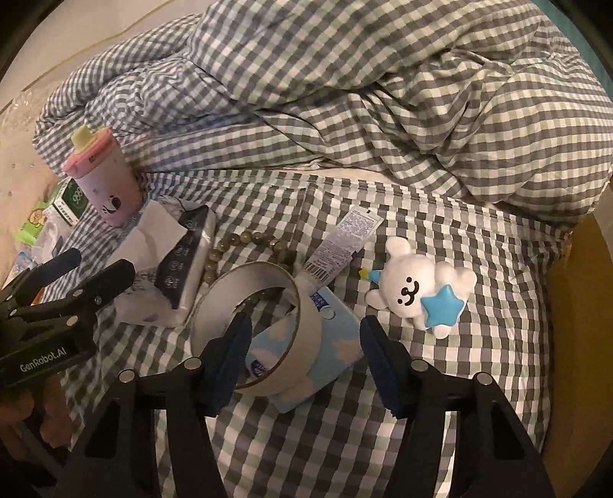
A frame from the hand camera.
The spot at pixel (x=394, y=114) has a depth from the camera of 20.4 centimeters.
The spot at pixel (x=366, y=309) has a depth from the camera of 16.6 centimeters.
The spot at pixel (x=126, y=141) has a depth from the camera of 30.1 centimeters.
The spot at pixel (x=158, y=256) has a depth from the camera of 16.3 centimeters.
